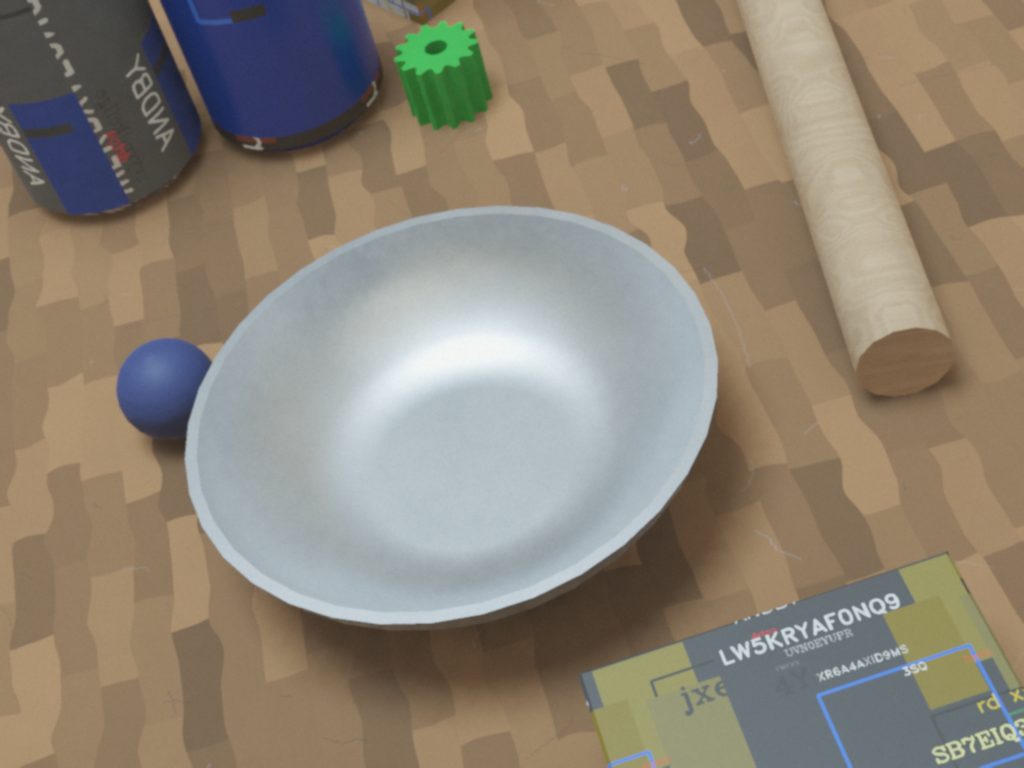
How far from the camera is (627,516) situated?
38.5 centimetres

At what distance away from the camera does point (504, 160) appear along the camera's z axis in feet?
1.649

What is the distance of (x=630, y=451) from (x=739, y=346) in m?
0.049

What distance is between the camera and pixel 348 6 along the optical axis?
504 millimetres

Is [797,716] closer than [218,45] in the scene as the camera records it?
Yes

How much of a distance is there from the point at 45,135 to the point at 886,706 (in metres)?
0.314

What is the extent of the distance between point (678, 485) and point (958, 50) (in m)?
0.207

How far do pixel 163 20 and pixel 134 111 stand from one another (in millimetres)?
110

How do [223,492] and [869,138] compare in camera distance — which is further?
[869,138]

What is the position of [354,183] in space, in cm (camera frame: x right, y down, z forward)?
(-5.0, -6.4, 51.0)

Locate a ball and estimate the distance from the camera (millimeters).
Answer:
[161, 386], 431 millimeters

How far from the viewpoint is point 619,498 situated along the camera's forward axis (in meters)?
0.396

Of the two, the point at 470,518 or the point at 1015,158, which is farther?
the point at 1015,158

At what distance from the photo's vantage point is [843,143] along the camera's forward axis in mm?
438

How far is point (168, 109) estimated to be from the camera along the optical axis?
51.2cm

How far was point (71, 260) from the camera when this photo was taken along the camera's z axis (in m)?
0.514

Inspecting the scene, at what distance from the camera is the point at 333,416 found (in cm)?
43.4

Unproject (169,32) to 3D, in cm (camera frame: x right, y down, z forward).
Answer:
(-12.6, -13.0, 59.0)
